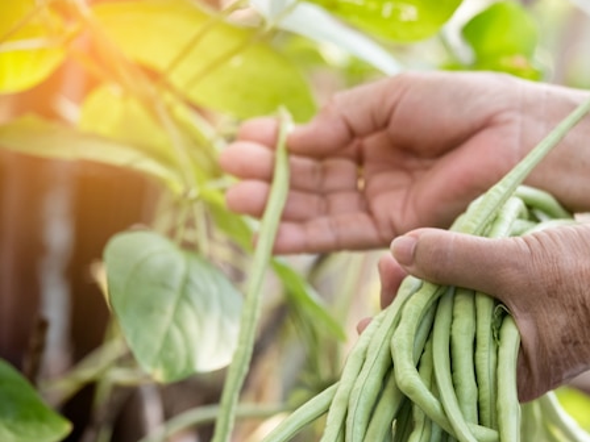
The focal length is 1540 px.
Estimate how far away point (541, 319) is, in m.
0.632
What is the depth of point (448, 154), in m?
0.806
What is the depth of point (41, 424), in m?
0.692
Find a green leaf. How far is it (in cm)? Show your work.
Pixel: (170, 305)
Opposite edges: (117, 234), (219, 367)
Span in pixels = √((219 − 117)² + (367 − 234)²) = 168 px
True span ≈ 7.7 cm
Depth = focal length × true span / span in pixels = 1540 × 7.7 / 168 = 70.6 cm
